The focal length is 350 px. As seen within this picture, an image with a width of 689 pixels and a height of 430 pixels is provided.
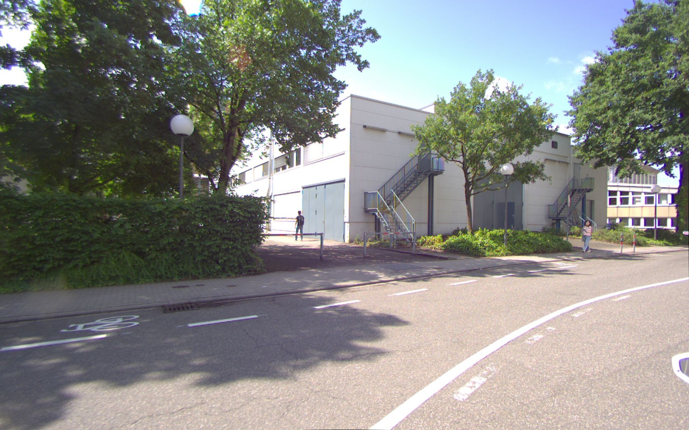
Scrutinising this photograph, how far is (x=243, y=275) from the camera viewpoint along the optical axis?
8.86 m

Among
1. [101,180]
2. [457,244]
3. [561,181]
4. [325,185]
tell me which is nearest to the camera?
[101,180]

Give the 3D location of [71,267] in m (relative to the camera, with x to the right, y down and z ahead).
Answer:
(-5.80, 1.00, 7.42)

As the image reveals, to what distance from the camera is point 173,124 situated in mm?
8889

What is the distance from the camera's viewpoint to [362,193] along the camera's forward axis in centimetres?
1971

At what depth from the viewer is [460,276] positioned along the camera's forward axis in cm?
928

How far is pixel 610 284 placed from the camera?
820 cm

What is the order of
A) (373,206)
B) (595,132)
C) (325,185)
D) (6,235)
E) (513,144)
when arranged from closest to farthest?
(6,235) → (513,144) → (373,206) → (325,185) → (595,132)

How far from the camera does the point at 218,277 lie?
8.59m

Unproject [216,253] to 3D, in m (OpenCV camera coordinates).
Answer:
(-3.25, 0.85, 8.81)

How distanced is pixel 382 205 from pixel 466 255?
7.15 metres

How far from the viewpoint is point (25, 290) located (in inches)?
267

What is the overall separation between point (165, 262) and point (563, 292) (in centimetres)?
877

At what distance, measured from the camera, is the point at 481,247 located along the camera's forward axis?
15158mm

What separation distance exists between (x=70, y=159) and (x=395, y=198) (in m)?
15.4

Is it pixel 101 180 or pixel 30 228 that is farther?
pixel 101 180

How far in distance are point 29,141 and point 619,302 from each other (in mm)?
14584

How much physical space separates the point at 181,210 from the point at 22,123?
250 inches

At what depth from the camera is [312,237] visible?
2128cm

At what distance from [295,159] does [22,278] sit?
71.6ft

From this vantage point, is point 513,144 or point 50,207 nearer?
point 50,207

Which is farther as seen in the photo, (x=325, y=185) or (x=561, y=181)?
(x=561, y=181)

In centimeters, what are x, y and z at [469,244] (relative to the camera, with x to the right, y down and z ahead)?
(516, 111, 1491)
